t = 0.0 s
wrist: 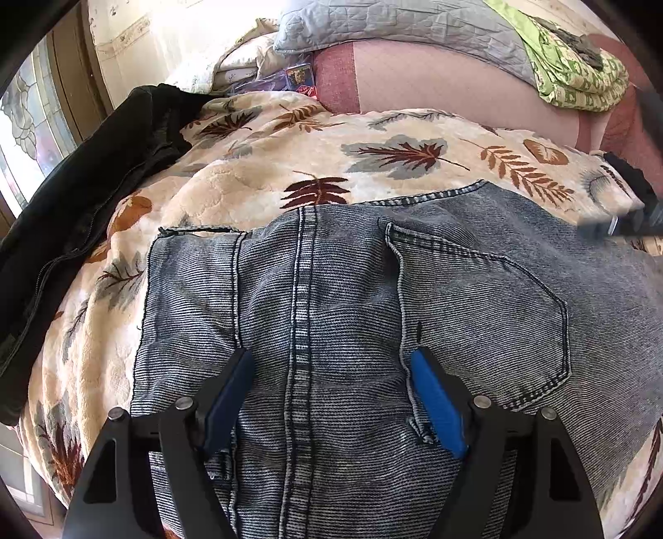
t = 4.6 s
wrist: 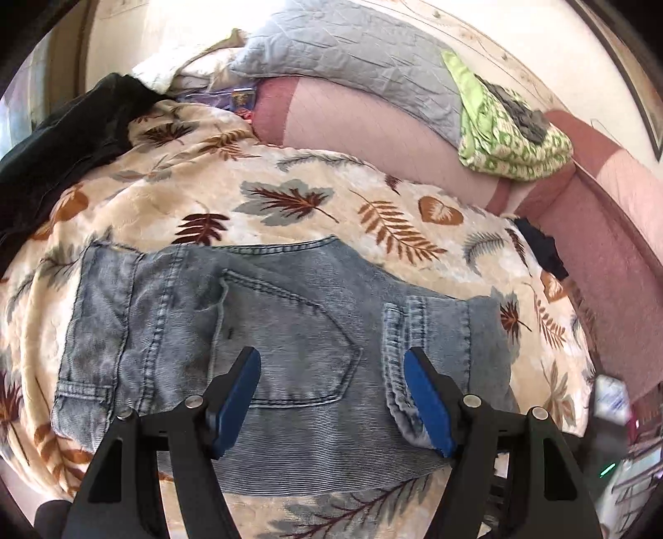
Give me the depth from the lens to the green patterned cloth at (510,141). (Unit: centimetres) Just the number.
42.0
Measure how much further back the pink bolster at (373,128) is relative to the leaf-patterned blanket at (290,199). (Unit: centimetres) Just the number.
15.9
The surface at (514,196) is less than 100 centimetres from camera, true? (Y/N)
Y
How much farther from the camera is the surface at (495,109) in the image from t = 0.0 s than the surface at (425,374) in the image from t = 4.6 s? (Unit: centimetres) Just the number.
29.2
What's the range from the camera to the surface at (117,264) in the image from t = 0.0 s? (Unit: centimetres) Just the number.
18.1
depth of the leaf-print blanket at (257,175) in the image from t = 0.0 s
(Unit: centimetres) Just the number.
24.1
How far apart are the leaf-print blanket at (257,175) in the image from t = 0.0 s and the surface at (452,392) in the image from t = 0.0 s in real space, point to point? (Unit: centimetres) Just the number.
25.5
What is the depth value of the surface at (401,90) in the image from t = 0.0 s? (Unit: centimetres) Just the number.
40.7
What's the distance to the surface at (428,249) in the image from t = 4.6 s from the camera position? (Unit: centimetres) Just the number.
38.5
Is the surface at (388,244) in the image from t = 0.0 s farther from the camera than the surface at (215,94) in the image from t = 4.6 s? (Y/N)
N
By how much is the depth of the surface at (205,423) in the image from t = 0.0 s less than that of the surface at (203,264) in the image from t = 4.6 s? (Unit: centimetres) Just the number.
13.6
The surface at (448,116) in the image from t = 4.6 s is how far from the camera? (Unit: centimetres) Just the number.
47.3
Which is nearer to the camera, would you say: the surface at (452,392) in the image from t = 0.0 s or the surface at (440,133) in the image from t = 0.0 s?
surface at (452,392) in the image from t = 0.0 s
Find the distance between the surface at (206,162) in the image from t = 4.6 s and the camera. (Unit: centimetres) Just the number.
36.3
